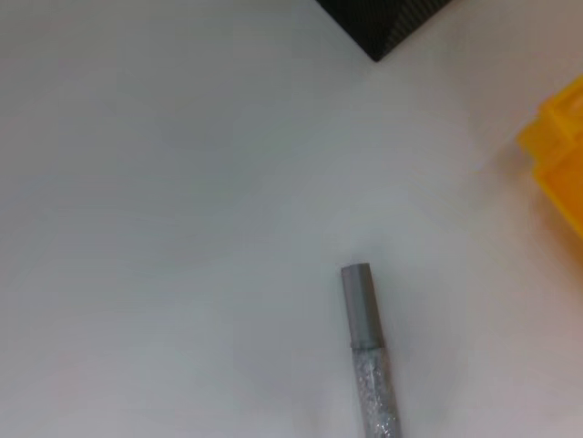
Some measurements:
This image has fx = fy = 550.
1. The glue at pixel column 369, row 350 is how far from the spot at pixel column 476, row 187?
3.3 inches
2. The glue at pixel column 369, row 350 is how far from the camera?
8.3 inches
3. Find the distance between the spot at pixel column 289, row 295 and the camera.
8.9 inches
